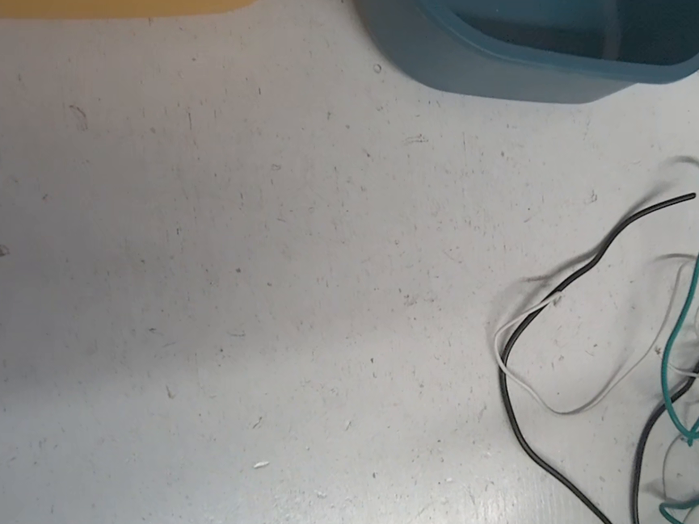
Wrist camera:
What depth would a depth sensor at the camera report for the surface at [280, 221] in mm?
=> 235 mm.
Estimate depth: the surface at [402, 438]. Use mm.
=> 239 mm.
Please verify whether the lens is less than 100 mm from the surface at [484, 254].
=> No.
